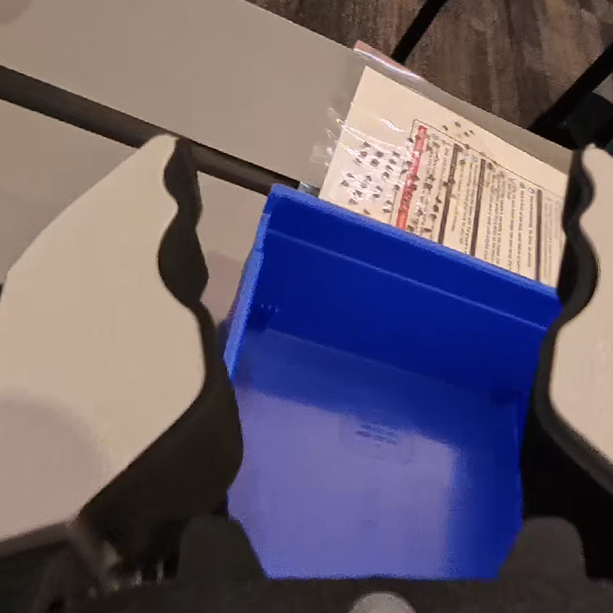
whats closer to the camera the spot at (560, 389) or the spot at (184, 254)
Answer: The spot at (560, 389).
Distance from the spot at (560, 389) to the spot at (563, 572) (cm)?
Answer: 2.1cm.
i need the depth for the spot at (333, 135)
Use cm.
Answer: 44.2cm.
Depth-wise, how much farther is the spot at (397, 542) than the spot at (563, 572) (cm)?
Answer: 27.3cm.
What's the range from the camera to the spot at (32, 449) (cm)?
Answer: 7.3cm.
How far back from the lens is the spot at (95, 103) (cm)?
Answer: 38.0cm.
